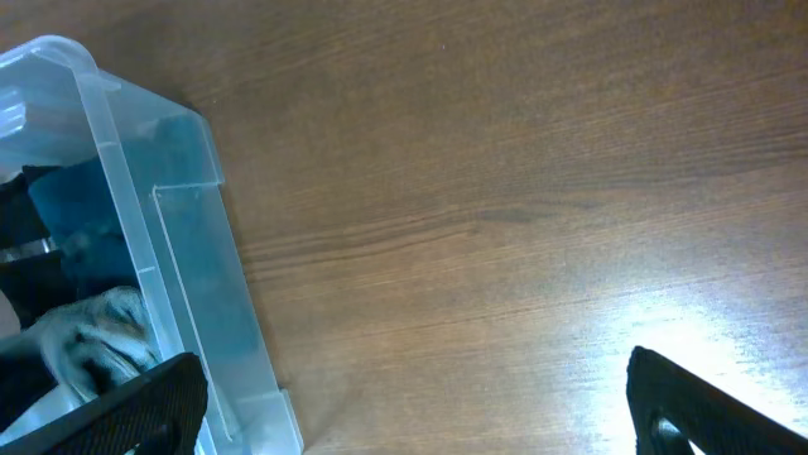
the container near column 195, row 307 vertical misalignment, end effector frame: 10 centimeters down.
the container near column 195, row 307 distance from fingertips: 24 centimeters.
